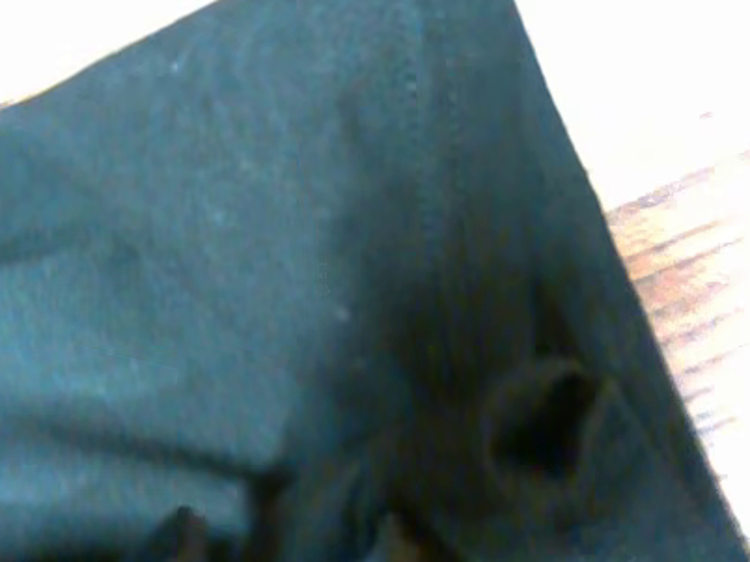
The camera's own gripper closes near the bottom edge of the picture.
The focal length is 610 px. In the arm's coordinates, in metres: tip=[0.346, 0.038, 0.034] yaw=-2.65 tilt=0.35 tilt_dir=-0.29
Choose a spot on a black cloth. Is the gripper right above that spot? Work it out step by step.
Black cloth: pixel (249, 260)
Spot straight below the gripper: (329, 464)
Gap right in the image ≈ -0.018 m
Gap up in the image ≈ 0.041 m
Image right, in the arm's axes = (cos(yaw), sin(yaw)) = (cos(-2.65), sin(-2.65)) = (-0.882, -0.472)
Image up, in the arm's axes = (-sin(yaw), cos(yaw)) = (0.472, -0.882)
Move = gap right × image right + gap up × image up = -0.018 × (-0.882, -0.472) + 0.041 × (0.472, -0.882) = (0.035, -0.028) m
Target = tip + move = (0.346, 0.038) + (0.035, -0.028) = (0.381, 0.010) m
Length of the move = √(0.035² + (-0.028)²) = 0.045 m
Lined up (within 0.02 m)? 0.045 ≥ 0.02, so no
